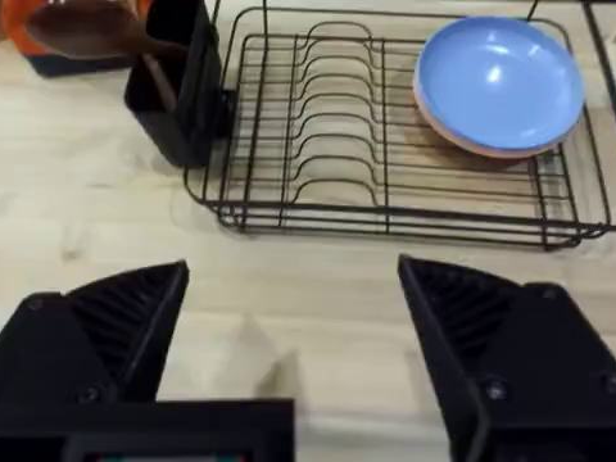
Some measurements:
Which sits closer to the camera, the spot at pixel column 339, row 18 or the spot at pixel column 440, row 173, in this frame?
spot at pixel column 440, row 173
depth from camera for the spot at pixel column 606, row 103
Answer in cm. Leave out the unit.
57.4
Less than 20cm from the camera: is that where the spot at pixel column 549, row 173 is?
no
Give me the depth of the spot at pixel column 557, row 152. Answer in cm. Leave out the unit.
54.2
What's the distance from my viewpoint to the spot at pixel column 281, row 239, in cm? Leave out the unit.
49.2
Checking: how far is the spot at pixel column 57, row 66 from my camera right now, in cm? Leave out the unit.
56.8
